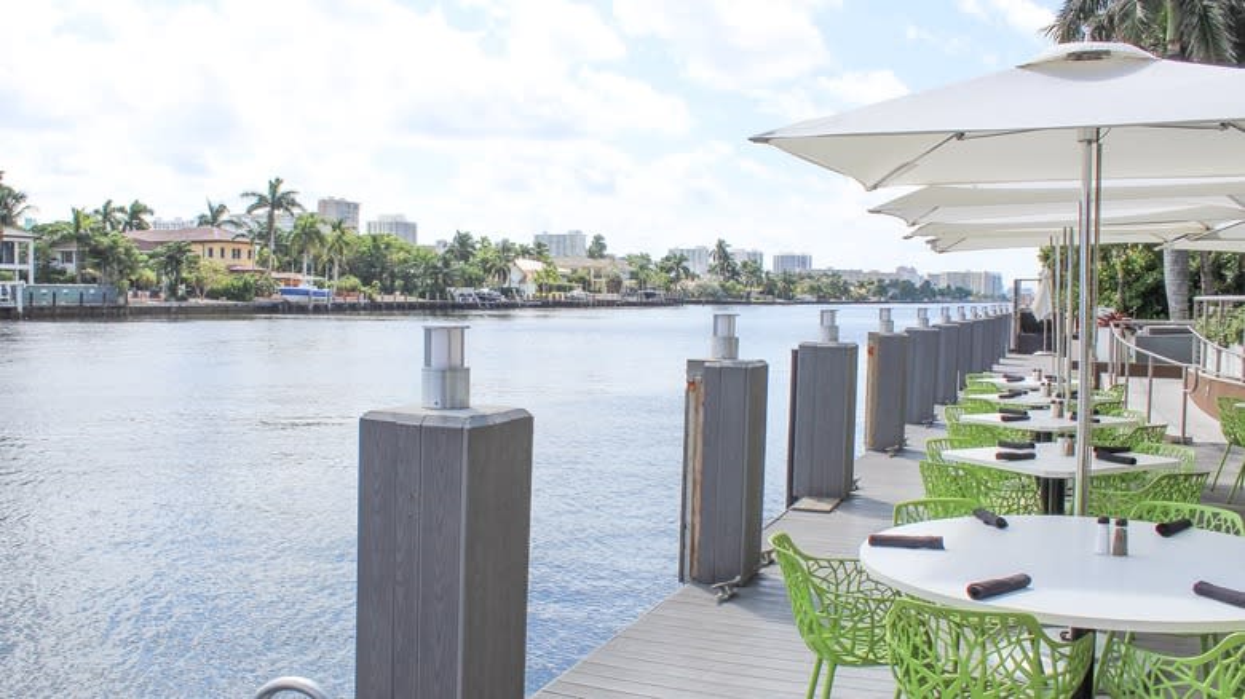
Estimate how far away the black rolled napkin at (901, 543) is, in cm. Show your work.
Edge pixels: (867, 539), (943, 543)
True span: about 25.2 cm
Apparent span = sqrt((943 - 867)^2 + (543 - 539)^2) = 76 px
Focal length: about 1140 px
Depth = focal length * true span / apparent span = 1140 * 25.2 / 76 = 378.0 cm
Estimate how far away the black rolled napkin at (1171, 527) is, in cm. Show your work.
Edge pixels: (1155, 531), (1192, 523)
True span: about 13.1 cm
Apparent span = sqrt((1192 - 1155)^2 + (531 - 523)^2) = 38 px
Depth = focal length * true span / apparent span = 1140 * 13.1 / 38 = 393.0 cm
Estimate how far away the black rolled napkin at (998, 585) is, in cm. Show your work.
Edge pixels: (966, 594), (1032, 580)
True span: about 18.9 cm
Apparent span = sqrt((1032 - 966)^2 + (594 - 580)^2) = 67 px
Depth = focal length * true span / apparent span = 1140 * 18.9 / 67 = 321.6 cm
